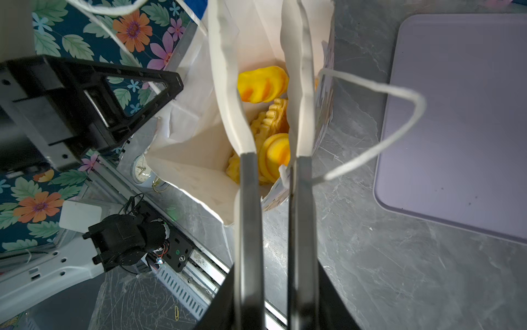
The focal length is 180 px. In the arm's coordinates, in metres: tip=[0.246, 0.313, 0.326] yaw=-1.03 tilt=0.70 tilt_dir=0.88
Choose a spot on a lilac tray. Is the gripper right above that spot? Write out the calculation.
Lilac tray: at (451, 176)
Spot straight below the gripper: (273, 264)
Error right in the image ≈ 0.250 m
Error up in the image ≈ 0.066 m
Image right, in the arm's axes = (cos(yaw), sin(yaw)) = (cos(-1.03), sin(-1.03)) = (0.515, -0.857)
Image up, in the arm's axes = (-sin(yaw), cos(yaw)) = (0.857, 0.515)
Move = error right · image right + error up · image up = 0.250 · (0.515, -0.857) + 0.066 · (0.857, 0.515) = (0.185, -0.180) m
New position = tip + move = (0.246, 0.313) + (0.185, -0.180) = (0.431, 0.133) m
Distance to move = √(0.185² + (-0.180)²) = 0.258 m
Lined up (within 0.02 m)? 0.258 ≥ 0.02, so no
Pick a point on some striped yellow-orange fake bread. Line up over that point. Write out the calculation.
Striped yellow-orange fake bread: at (262, 84)
Spot straight below the gripper: (273, 264)
Error right in the image ≈ -0.052 m
Error up in the image ≈ 0.178 m
Image right, in the arm's axes = (cos(yaw), sin(yaw)) = (cos(-1.03), sin(-1.03)) = (0.515, -0.857)
Image up, in the arm's axes = (-sin(yaw), cos(yaw)) = (0.857, 0.515)
Move = error right · image right + error up · image up = -0.052 · (0.515, -0.857) + 0.178 · (0.857, 0.515) = (0.126, 0.136) m
New position = tip + move = (0.246, 0.313) + (0.126, 0.136) = (0.372, 0.449) m
Distance to move = √(0.126² + 0.136²) = 0.185 m
Lined up already (within 0.02 m)? 0.185 ≥ 0.02, so no
